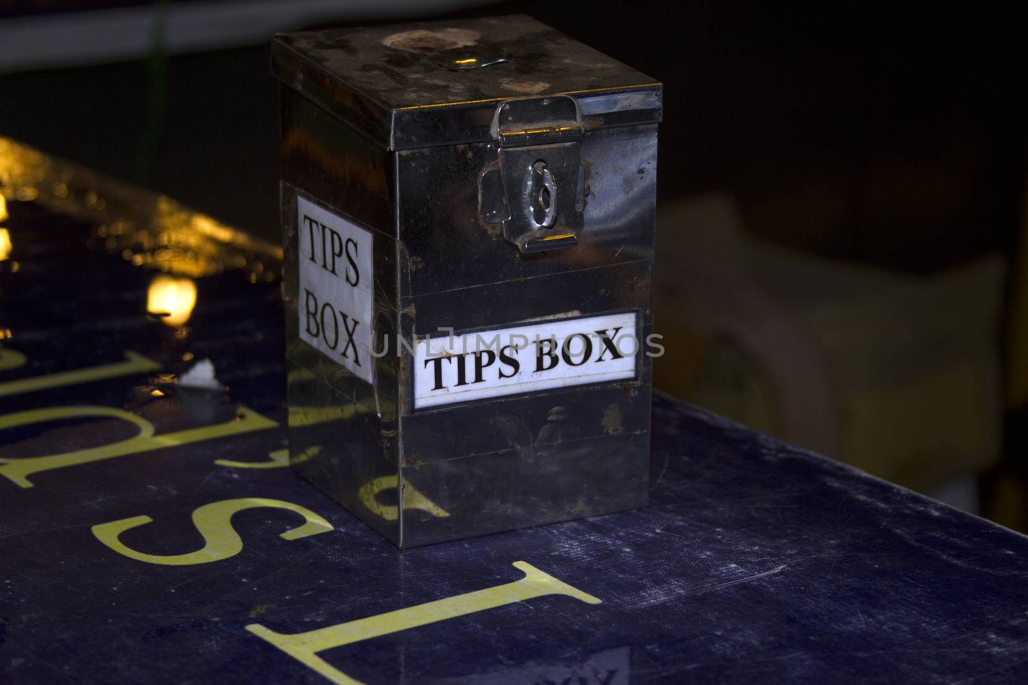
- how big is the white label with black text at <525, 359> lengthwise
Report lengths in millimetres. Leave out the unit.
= 99
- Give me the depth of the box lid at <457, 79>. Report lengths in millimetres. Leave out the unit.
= 920
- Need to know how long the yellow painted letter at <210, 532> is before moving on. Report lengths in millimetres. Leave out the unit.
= 103
